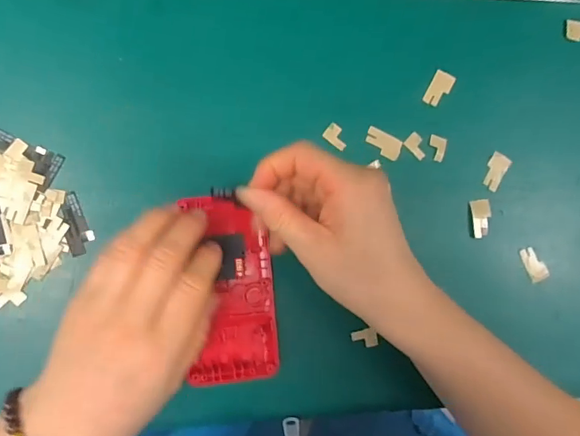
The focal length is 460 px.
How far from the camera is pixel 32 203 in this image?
0.903 ft

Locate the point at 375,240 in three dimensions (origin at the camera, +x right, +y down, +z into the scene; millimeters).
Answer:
(42, 11, 244)

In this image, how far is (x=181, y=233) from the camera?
0.239m

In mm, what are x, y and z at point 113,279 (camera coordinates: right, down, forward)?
(-90, 31, 222)

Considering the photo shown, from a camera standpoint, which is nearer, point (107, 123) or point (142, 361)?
point (142, 361)

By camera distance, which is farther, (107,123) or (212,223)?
(107,123)

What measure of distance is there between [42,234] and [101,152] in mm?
333

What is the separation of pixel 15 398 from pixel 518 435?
276mm

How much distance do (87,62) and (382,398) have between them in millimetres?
484

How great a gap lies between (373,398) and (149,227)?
203 millimetres

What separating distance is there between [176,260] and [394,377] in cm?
18.3

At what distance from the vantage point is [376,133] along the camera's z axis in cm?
34.1

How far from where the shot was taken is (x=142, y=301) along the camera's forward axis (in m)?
0.216

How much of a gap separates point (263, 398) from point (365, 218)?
17.3cm

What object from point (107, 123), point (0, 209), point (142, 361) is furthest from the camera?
point (107, 123)

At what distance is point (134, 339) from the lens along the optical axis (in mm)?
210

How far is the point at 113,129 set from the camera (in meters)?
0.576

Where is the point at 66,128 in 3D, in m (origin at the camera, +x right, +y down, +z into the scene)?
(-0.288, -0.115, 0.549)

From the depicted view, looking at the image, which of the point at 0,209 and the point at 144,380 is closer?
the point at 144,380

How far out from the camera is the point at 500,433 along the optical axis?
282mm

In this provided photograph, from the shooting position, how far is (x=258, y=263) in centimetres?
30.4

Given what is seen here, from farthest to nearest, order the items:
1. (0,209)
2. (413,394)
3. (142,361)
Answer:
(413,394) > (0,209) > (142,361)

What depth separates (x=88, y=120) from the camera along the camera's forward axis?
0.558 m
